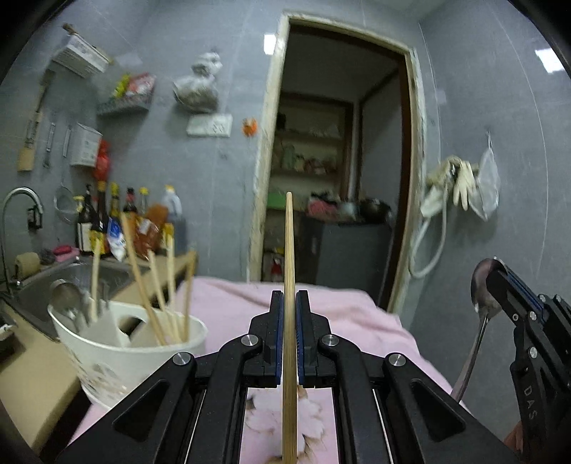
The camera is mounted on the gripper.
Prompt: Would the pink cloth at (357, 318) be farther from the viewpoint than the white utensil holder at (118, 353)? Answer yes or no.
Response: Yes.

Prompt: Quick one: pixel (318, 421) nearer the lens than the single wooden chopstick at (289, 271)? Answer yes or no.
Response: No.

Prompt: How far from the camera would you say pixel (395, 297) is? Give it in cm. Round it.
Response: It's roughly 100 cm from the lens.

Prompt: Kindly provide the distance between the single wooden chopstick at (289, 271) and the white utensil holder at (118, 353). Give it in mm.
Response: Around 143 mm.

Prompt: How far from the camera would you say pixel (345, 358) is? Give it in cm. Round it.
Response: Estimated at 7 cm.

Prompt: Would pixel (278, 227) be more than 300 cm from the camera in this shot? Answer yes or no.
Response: No.

